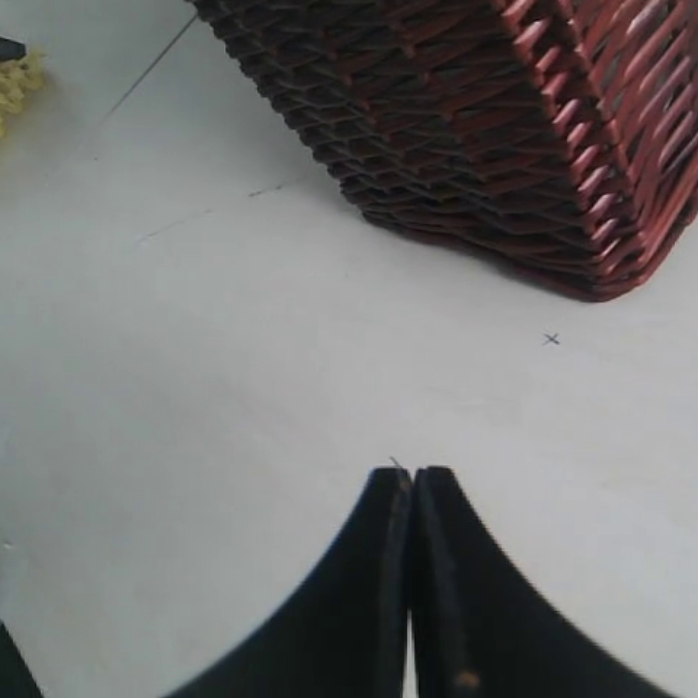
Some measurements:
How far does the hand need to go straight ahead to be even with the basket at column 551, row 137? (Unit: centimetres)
18.5 centimetres
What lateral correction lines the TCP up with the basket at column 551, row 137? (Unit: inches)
Right: 2.3 inches
